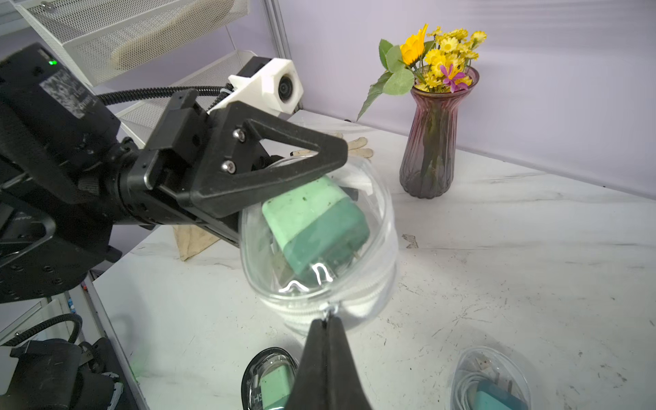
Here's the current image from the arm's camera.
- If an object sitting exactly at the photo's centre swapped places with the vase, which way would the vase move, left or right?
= left
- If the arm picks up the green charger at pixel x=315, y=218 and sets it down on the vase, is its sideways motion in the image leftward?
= no
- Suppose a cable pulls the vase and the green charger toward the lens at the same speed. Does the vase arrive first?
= no
